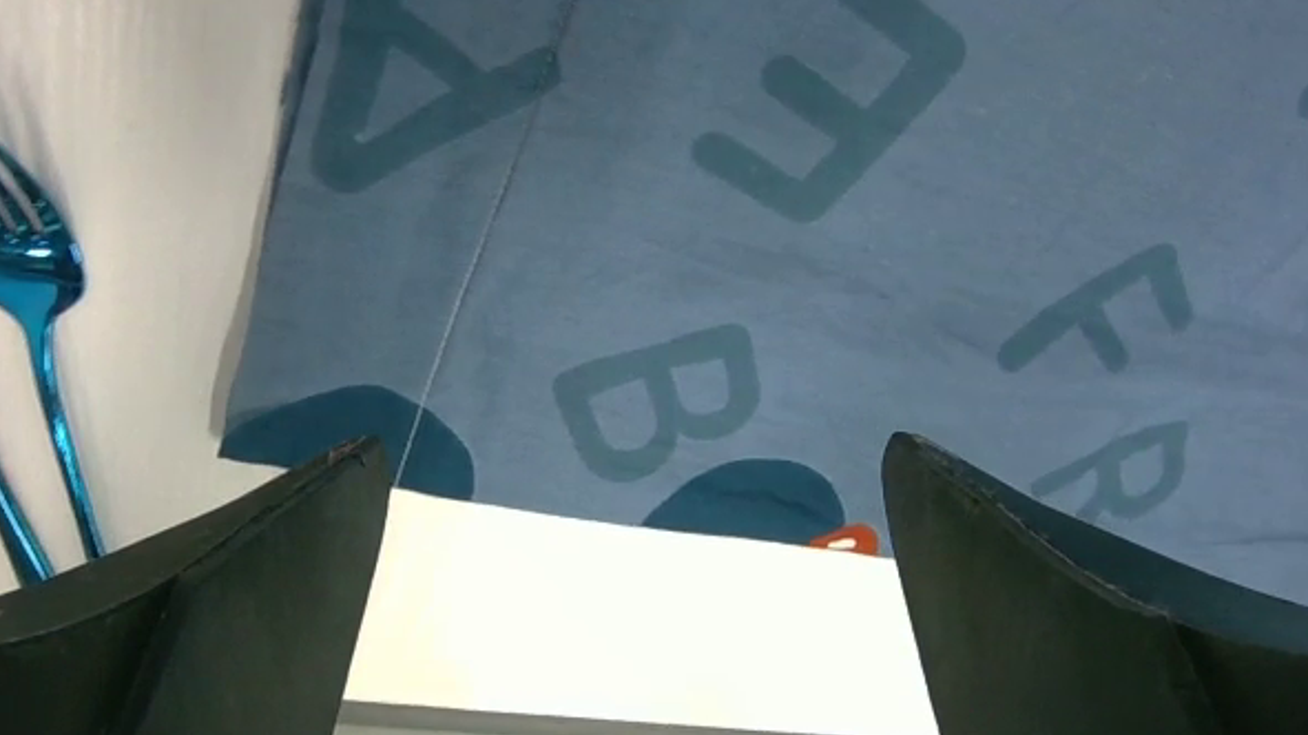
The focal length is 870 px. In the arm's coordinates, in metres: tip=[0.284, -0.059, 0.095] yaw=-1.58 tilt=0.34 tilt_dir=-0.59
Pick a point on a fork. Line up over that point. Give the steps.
Fork: pixel (23, 251)
Going straight down, the gripper lands at: (573, 244)
Gap right in the image ≈ -0.127 m
Gap up in the image ≈ 0.010 m
Image right, in the arm's axes = (cos(yaw), sin(yaw)) = (cos(-1.58), sin(-1.58)) = (-0.009, -1.000)
Image up, in the arm's axes = (-sin(yaw), cos(yaw)) = (1.000, -0.009)
Move = gap right × image right + gap up × image up = -0.127 × (-0.009, -1.000) + 0.010 × (1.000, -0.009) = (0.011, 0.127) m
New position = tip + move = (0.284, -0.059) + (0.011, 0.127) = (0.295, 0.068) m
Distance to move = √(0.011² + 0.127²) = 0.127 m
Lined up before the move (within 0.02 m)? 0.127 ≥ 0.02, so no
